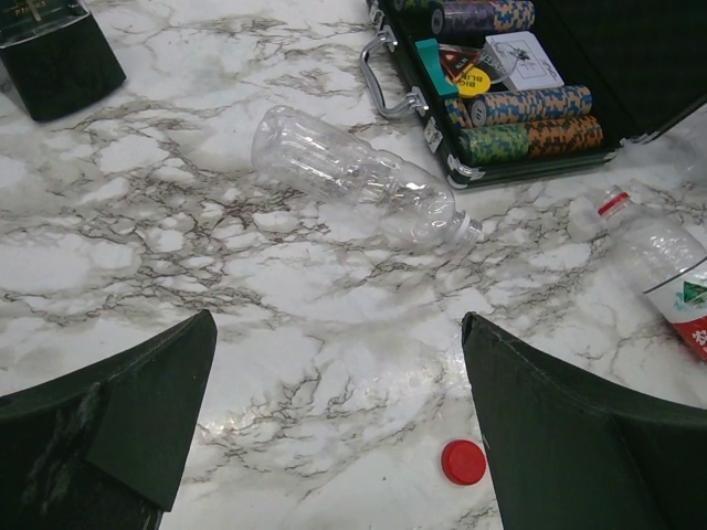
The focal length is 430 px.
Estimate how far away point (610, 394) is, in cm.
8.1
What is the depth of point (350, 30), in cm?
51.8
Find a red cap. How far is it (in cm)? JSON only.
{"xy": [462, 457], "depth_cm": 32.1}
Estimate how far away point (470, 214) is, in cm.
43.2
